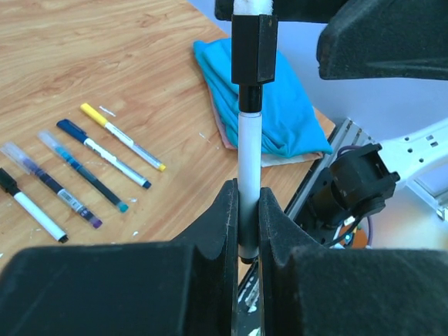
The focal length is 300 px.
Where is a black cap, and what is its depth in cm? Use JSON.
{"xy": [8, 182], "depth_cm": 31.1}
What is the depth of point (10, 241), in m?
0.293
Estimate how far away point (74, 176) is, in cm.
35.7
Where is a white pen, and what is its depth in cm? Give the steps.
Pixel: (64, 124)
Edge pixels: (60, 121), (150, 185)
Span in the image = sqrt((150 - 60)^2 + (185 - 121)^2) = 110 px
Physical span: about 13.9 cm
Distance from the camera = focal length * physical span / span in the image = 300 * 13.9 / 110 = 37.9 cm
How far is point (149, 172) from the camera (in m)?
0.407
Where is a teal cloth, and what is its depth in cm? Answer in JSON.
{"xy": [291, 131], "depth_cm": 54.8}
